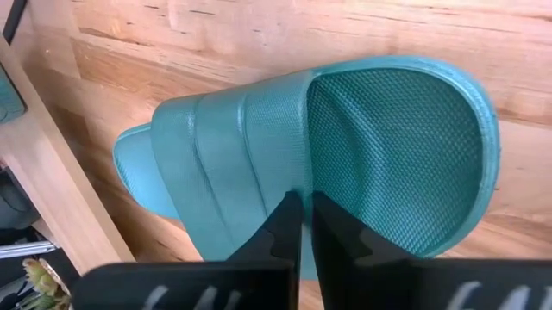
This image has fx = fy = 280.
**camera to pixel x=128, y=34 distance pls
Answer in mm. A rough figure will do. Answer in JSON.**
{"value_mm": 208}

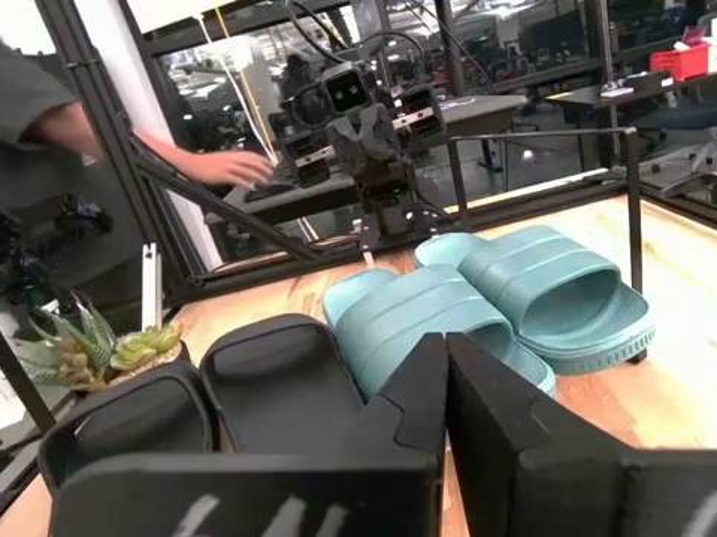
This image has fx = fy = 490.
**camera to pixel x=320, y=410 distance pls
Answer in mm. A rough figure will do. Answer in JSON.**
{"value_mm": 311}

